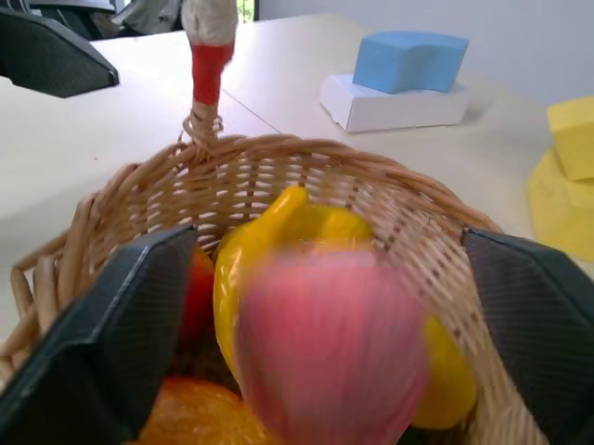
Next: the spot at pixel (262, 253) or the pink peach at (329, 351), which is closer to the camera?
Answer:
The pink peach at (329, 351).
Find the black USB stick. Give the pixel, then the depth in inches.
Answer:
No black USB stick visible.
